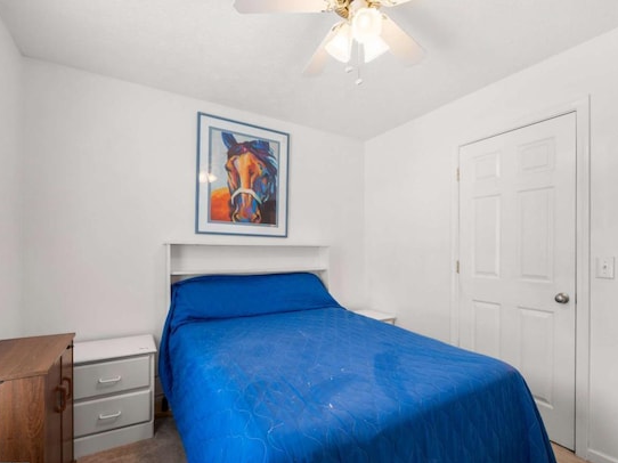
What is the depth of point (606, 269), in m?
1.77
